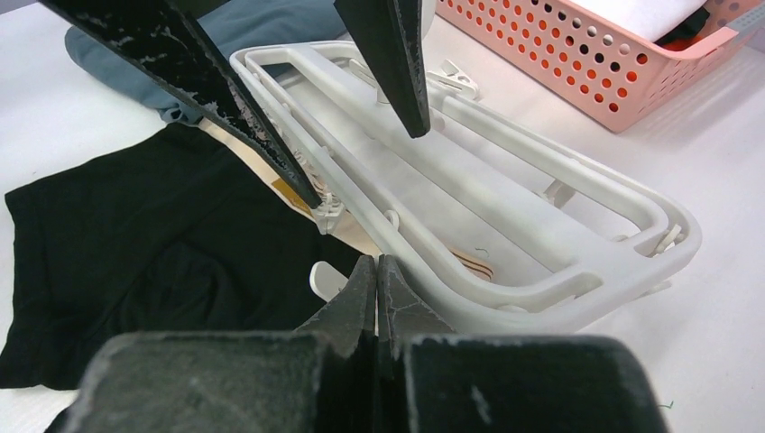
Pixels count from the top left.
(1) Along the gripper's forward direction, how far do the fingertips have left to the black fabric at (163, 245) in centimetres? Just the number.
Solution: 7.8
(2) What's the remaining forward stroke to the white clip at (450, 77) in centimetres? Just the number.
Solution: 26.1
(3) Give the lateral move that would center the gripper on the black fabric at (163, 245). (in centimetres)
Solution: left by 15.4
